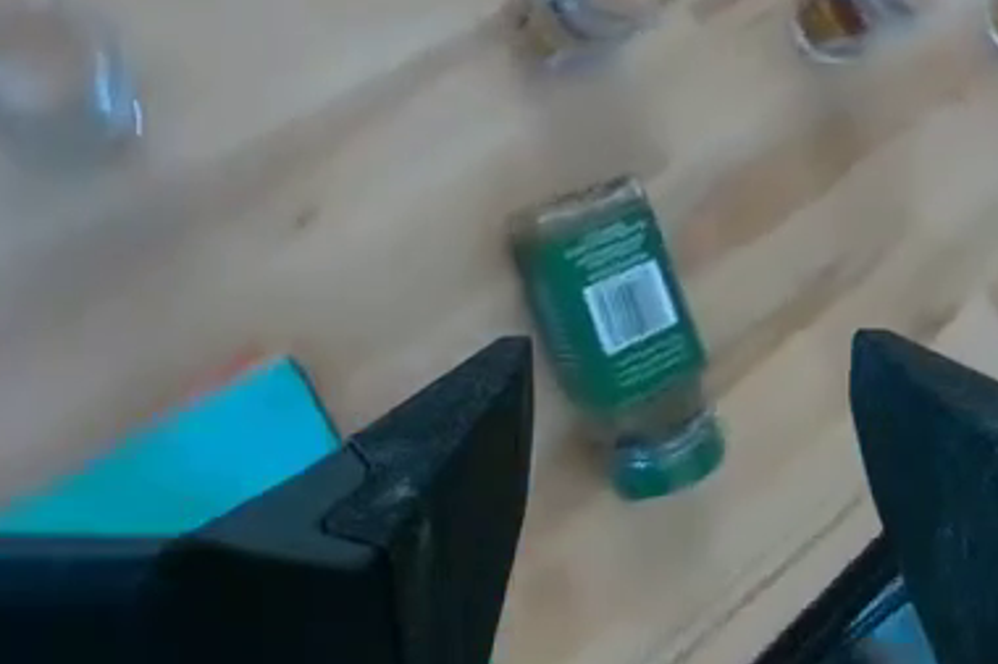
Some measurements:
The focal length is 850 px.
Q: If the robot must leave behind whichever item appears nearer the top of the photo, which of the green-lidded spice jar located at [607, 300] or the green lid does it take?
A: The green lid
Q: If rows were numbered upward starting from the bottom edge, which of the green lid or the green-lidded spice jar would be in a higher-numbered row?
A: The green-lidded spice jar
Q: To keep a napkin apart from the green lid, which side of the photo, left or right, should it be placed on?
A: Left
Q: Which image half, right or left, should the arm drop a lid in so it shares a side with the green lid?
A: Right
